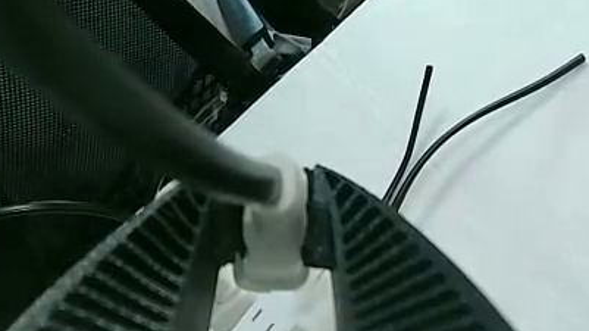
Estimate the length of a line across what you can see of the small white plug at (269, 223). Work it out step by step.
Physical span ≈ 1.2 cm
Edges: (243, 223), (306, 223)
Span in pixels = 306 - 243 = 63 px
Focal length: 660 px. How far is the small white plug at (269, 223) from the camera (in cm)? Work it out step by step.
Depth = focal length × physical span / span in pixels = 660 × 1.2 / 63 = 12.6 cm
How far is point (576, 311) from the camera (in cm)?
24.1
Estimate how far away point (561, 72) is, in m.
0.309
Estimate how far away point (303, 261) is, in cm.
12.7
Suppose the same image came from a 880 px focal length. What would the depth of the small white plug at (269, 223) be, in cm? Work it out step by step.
Depth = focal length × physical span / span in pixels = 880 × 1.2 / 63 = 16.8 cm
